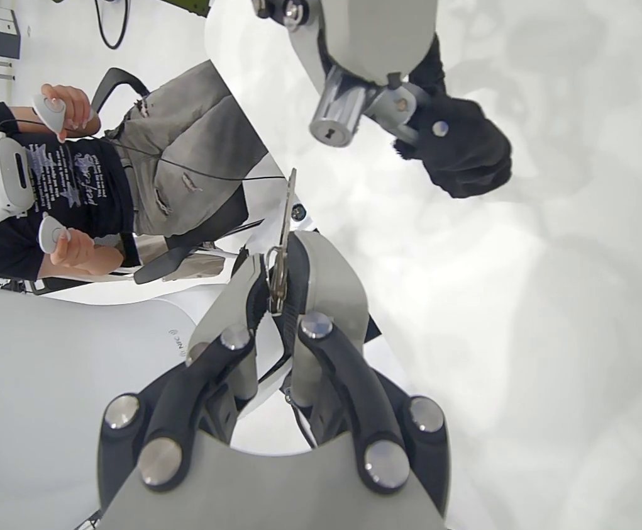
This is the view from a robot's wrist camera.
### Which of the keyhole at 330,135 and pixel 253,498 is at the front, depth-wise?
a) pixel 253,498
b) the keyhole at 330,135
a)

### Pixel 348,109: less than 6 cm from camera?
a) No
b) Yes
a)

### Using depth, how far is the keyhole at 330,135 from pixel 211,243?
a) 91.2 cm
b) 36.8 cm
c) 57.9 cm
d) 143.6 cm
a)

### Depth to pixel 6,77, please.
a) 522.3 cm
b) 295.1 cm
b)

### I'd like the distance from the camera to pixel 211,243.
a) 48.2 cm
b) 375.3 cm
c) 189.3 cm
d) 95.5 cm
d)

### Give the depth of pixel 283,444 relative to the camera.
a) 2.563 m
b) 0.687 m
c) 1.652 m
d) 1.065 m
c)

